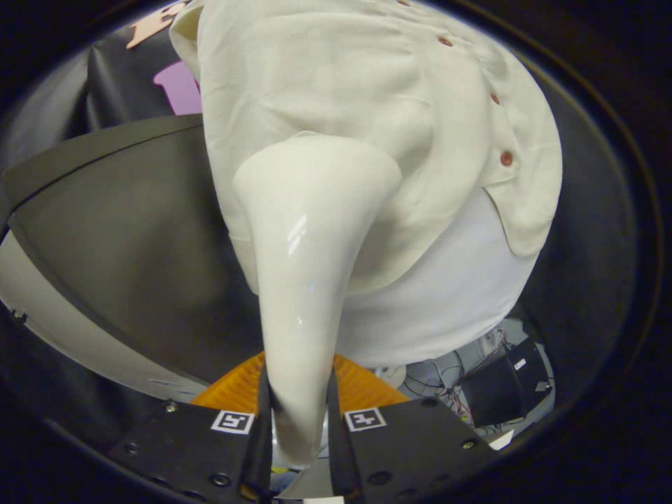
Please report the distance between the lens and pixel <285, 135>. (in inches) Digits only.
5
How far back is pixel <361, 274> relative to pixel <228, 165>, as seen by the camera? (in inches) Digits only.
3
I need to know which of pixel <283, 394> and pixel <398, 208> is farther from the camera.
pixel <398, 208>
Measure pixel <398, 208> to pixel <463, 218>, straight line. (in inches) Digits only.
3
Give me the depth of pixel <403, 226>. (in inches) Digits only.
7
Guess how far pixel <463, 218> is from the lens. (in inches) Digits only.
8
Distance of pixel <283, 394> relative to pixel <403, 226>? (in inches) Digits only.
7
